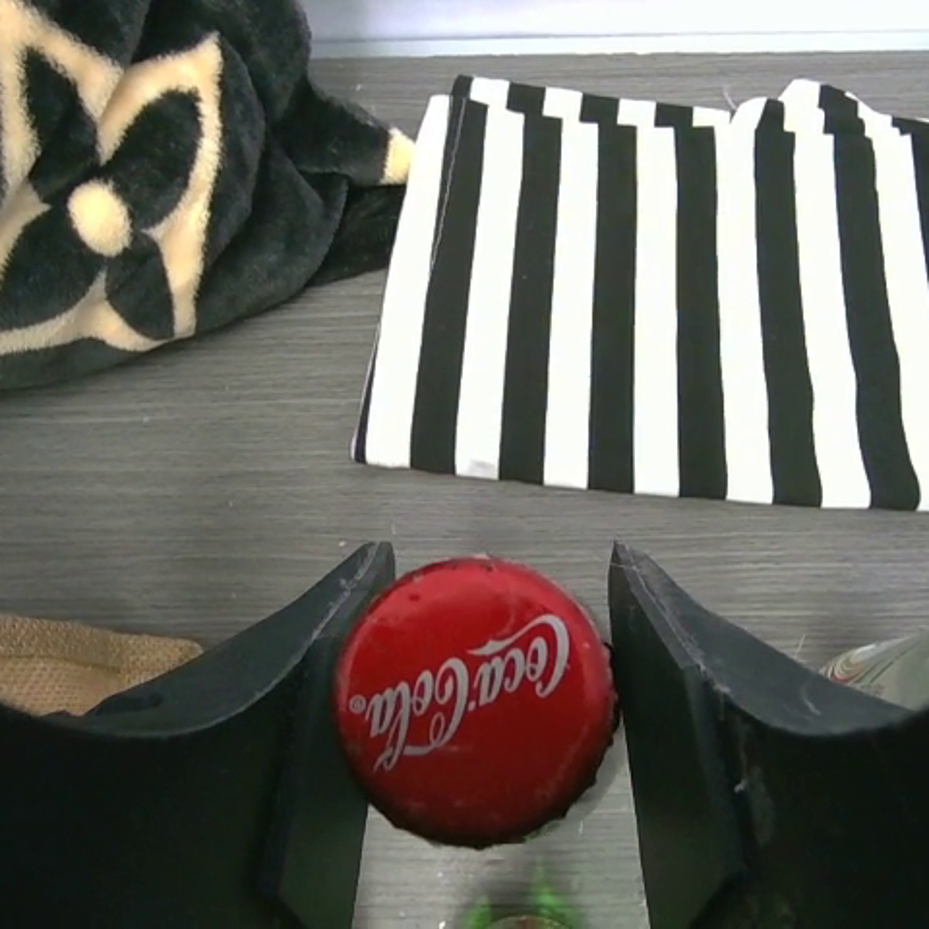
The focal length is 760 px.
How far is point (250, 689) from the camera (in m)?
0.079
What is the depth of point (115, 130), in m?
0.259
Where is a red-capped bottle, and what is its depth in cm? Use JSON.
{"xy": [473, 688], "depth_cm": 7.2}
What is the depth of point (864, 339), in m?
0.333
